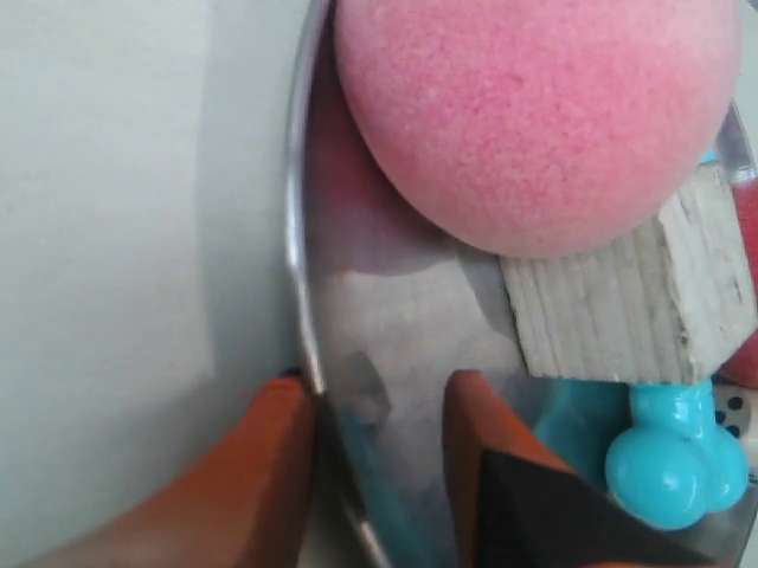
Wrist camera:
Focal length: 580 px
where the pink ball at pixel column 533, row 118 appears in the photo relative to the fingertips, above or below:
above
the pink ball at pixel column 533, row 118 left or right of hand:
right
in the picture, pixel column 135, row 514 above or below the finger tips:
below
